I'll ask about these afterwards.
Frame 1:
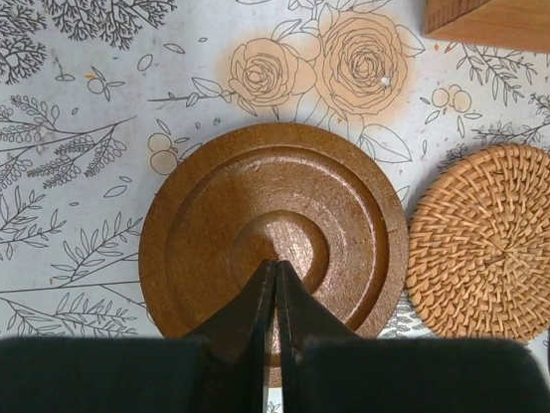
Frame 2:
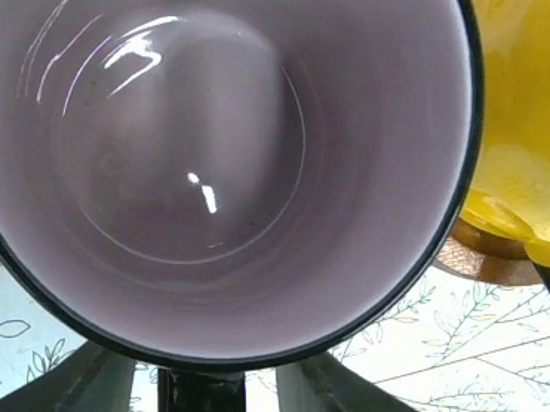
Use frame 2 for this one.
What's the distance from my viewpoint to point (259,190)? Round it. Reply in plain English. Point (259,190) sits 15 cm from the camera.
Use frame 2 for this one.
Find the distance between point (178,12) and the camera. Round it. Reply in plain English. The camera sees point (178,12) at a depth of 13 cm.
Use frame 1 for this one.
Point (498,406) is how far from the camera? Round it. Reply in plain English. The range from the camera to point (498,406) is 3 cm.
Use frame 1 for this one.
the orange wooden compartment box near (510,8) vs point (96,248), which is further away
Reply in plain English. Of the orange wooden compartment box near (510,8) and point (96,248), the camera is farther from point (96,248).
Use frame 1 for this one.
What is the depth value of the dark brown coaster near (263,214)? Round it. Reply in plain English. Along the camera's viewing axis, the dark brown coaster near (263,214) is 15 cm out.
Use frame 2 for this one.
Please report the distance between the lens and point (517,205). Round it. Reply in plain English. Along the camera's viewing axis, point (517,205) is 15 cm out.
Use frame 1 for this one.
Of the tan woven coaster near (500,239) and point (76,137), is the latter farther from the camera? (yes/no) No.
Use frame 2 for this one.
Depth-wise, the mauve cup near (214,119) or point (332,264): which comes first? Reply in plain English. Comparing how far the mauve cup near (214,119) and point (332,264) are from the camera, the nearer is point (332,264).
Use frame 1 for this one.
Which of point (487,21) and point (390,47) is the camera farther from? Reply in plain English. Of point (487,21) and point (390,47), the more distant from the viewpoint is point (390,47).
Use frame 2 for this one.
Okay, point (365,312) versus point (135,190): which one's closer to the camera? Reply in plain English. Measured from the camera, the closer of point (365,312) and point (135,190) is point (365,312).
